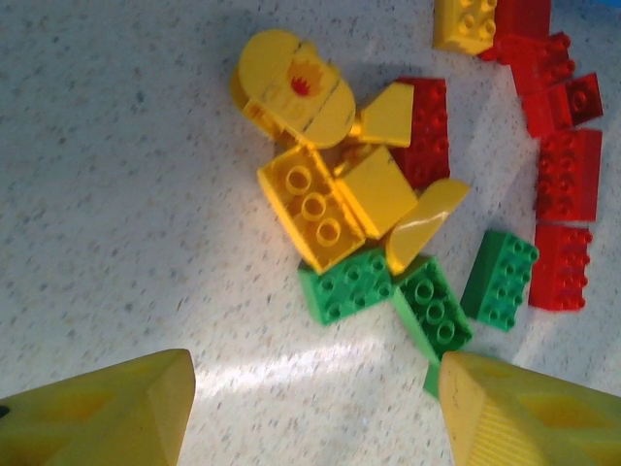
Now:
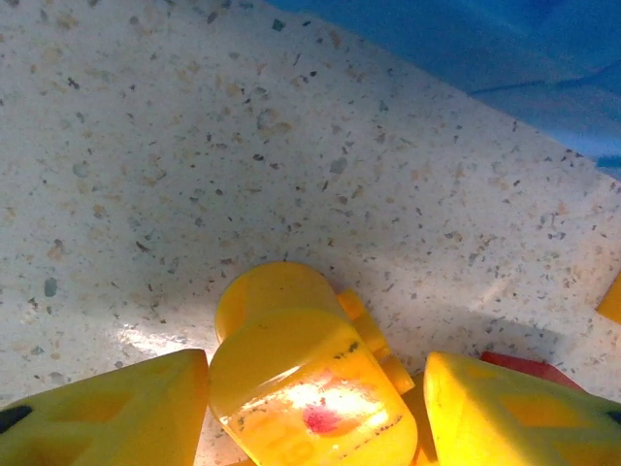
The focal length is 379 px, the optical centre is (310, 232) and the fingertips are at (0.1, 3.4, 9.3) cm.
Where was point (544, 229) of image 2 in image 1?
[381, 6]
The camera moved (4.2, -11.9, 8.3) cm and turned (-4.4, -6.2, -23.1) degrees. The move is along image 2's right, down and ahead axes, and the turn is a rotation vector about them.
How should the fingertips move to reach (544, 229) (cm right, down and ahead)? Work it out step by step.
Match in image 1: (381, 6)
Lens distortion: small
Without the rotation = (381, 6) rotated by (4.4, 6.2, 23.1) degrees = (526, 15)
Disparity in y = 15 - 229 = -214 px
Pixels from centre = 15 - 232 = -217 px
Depth = (focal length * move down - pixels from centre * move ahead) / disparity = (379 * (-11.9) - (-217) * 8.3) / (-214) = (-4510.1 - (-1801.1)) / (-214) = -2709 / (-214) = 12.7 cm
Right of the camera ≈ 8.0 cm
Down from the camera ≈ -0.1 cm
Offset = (right, down, depth) - fingertips = (8.0, -0.1, 12.7) - (0.1, 3.4, 9.3) = (7.9, -3.5, 3.4) cm
Between the fingers? no
